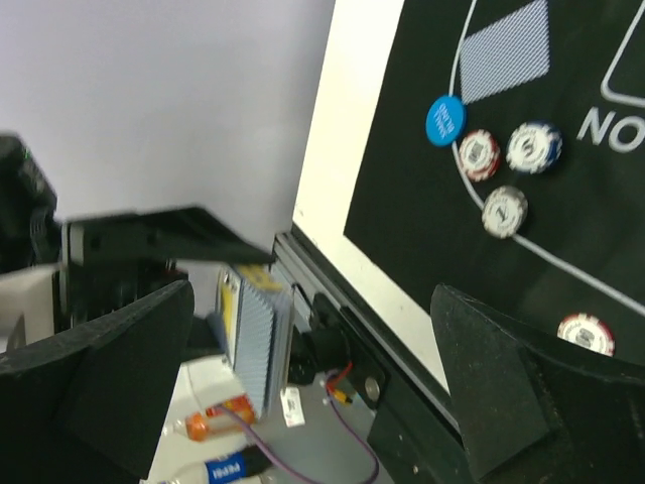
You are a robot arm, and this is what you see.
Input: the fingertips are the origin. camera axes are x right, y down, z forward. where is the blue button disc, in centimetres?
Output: (13.3, -14.7, 25.8)
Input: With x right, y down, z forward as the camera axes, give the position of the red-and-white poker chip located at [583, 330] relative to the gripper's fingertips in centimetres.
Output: (20.5, 5.0, 15.2)
